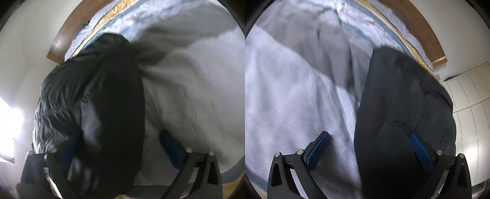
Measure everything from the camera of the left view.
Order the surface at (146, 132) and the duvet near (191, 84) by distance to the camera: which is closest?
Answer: The duvet near (191, 84).
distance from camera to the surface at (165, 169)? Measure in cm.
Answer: 8.2 centimetres.
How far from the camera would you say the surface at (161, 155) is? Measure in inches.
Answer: 3.7 inches.
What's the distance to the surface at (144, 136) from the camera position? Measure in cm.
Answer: 11.6 centimetres.
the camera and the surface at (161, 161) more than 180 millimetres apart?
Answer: No.
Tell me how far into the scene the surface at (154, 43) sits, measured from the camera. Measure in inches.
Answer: 6.0 inches.
